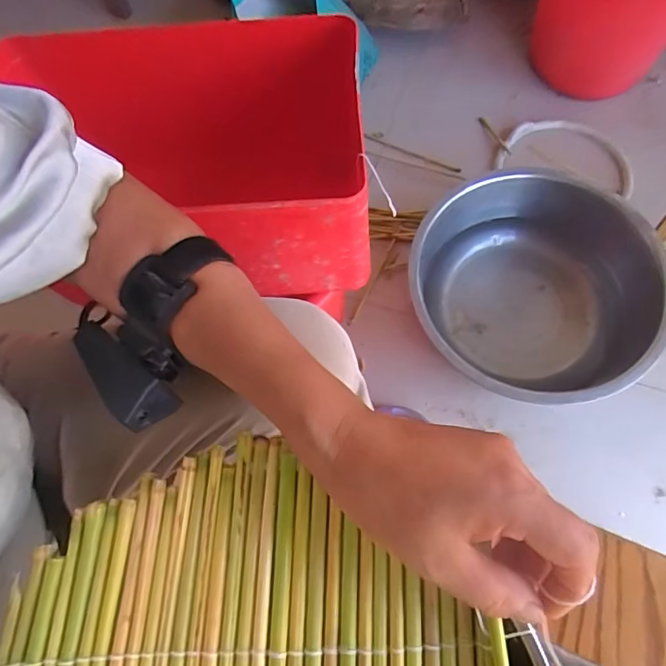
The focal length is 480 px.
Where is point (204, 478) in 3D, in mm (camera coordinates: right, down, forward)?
(-69, 80, 272)

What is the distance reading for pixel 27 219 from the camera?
238mm

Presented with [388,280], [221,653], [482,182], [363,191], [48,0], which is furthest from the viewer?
[48,0]

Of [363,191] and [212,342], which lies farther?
[363,191]

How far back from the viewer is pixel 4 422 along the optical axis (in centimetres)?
26.4

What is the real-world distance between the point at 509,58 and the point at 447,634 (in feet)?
3.585

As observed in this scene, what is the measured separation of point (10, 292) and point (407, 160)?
0.793 m

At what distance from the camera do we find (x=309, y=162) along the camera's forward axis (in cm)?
57.7

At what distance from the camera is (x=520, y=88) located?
0.967m

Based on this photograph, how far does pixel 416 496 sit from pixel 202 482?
12.8 cm

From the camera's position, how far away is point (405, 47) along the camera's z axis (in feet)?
3.384

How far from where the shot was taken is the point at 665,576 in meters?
0.304

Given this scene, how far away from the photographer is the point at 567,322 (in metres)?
0.792

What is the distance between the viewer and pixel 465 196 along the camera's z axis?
0.797 metres

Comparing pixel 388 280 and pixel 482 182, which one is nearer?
pixel 482 182

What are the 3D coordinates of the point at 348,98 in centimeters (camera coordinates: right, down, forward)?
(1.8, -23.8, 48.2)

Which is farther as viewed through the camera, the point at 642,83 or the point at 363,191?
the point at 642,83

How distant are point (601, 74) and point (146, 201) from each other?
97.2 centimetres

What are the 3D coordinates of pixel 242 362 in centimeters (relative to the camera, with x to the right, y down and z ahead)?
(-4.3, 1.4, 24.2)

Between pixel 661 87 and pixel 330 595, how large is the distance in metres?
1.212

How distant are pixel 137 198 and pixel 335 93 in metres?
0.283

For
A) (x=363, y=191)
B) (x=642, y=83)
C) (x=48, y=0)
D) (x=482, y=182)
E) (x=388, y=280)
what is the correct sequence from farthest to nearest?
(x=48, y=0)
(x=642, y=83)
(x=388, y=280)
(x=482, y=182)
(x=363, y=191)

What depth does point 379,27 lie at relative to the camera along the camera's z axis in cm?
103.0
